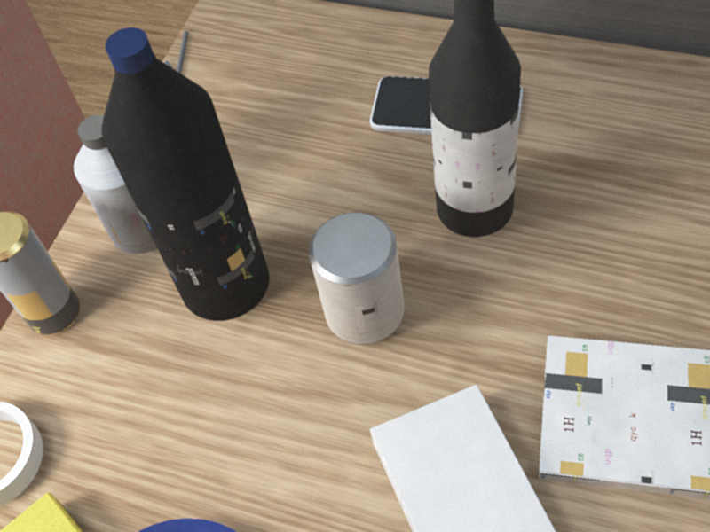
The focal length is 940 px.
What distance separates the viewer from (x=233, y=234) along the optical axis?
80.4 centimetres

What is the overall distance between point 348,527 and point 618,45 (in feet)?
1.978

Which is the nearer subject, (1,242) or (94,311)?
(1,242)

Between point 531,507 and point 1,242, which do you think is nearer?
point 531,507

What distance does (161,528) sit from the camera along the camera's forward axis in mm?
764

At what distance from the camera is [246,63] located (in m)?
1.080

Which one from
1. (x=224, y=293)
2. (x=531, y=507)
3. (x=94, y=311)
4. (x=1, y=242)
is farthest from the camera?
(x=94, y=311)

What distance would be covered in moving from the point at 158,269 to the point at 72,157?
666mm

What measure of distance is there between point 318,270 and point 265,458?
170 millimetres

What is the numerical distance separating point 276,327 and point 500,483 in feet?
0.851

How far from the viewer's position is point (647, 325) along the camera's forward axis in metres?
0.839

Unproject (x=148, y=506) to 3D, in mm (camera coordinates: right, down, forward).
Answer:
(-174, 203, 795)

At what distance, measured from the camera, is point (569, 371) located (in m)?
0.806

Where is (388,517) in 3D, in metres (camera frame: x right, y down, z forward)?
(0.027, 0.205, 0.768)

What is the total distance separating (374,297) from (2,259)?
316mm

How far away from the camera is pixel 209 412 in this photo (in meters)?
0.838

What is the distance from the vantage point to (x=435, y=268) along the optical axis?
897mm

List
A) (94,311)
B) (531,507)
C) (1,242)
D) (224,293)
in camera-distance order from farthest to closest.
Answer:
(94,311) → (224,293) → (1,242) → (531,507)

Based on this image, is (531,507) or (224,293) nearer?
(531,507)

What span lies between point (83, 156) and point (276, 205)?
20.0 centimetres

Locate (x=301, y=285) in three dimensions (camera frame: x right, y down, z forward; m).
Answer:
(-0.051, 0.018, 0.903)

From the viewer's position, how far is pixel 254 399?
2.758ft

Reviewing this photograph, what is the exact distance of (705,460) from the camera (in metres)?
0.750
